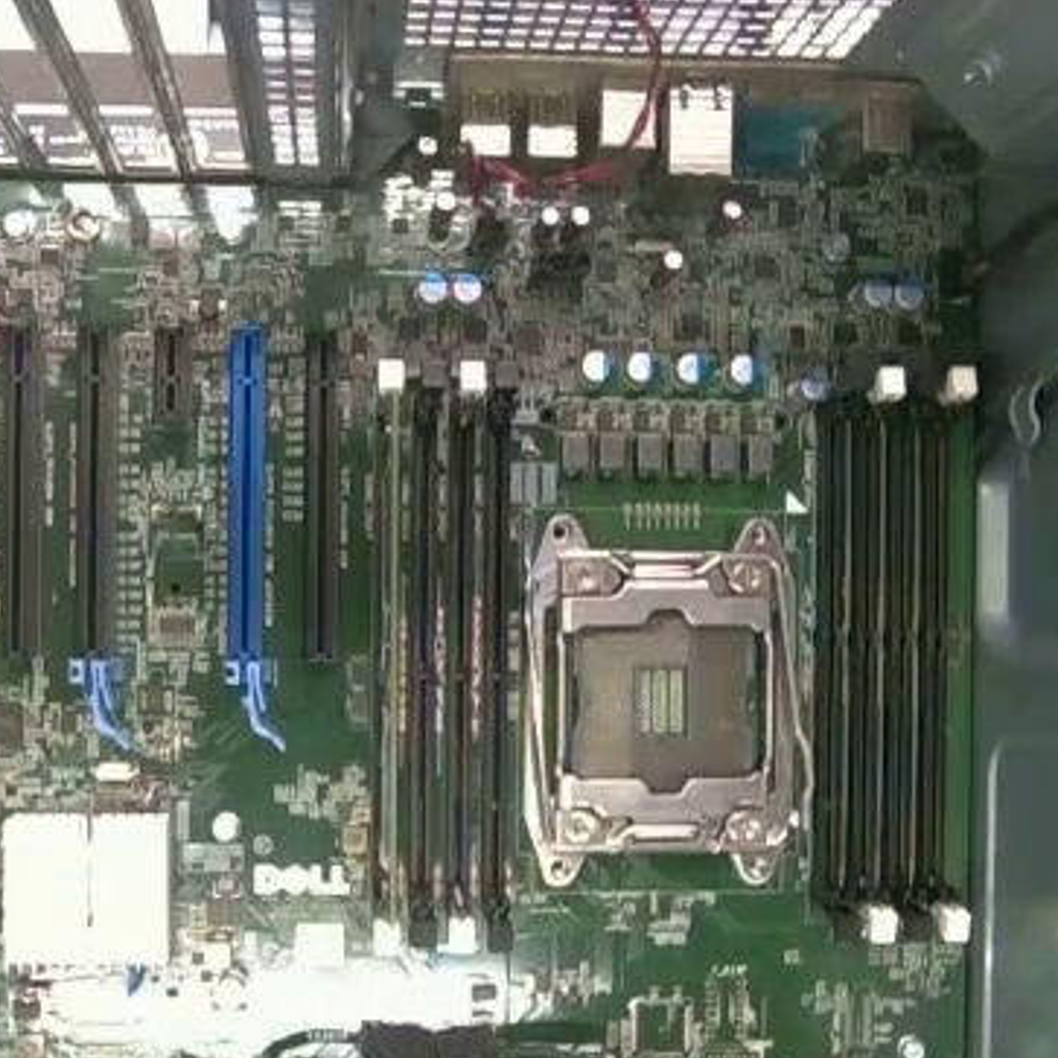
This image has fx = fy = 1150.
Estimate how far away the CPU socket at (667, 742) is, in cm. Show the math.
Actual span: about 8.5 cm
Edge pixels: (667, 552), (667, 852)
Span in pixels = 852 - 552 = 300 px
Depth = focal length * actual span / span in pixels = 1150 * 8.5 / 300 = 32.6 cm
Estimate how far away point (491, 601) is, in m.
0.326
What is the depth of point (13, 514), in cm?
31.7
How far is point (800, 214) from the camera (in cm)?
33.1
